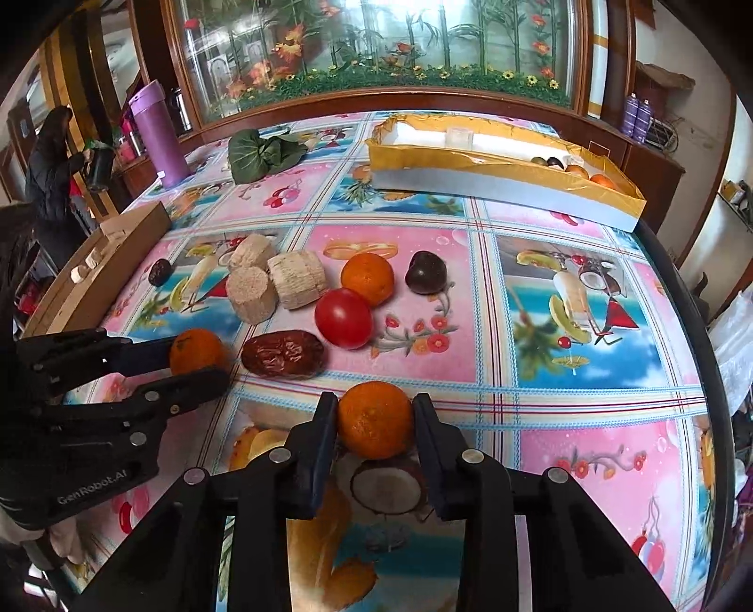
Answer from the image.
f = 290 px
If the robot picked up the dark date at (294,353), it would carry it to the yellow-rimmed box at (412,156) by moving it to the right in the frame.
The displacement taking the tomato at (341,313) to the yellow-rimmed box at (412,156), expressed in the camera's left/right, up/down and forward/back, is 4.9 centimetres to the right, 13.8 centimetres up and 7.4 centimetres forward.
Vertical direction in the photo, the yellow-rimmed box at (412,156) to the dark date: down.
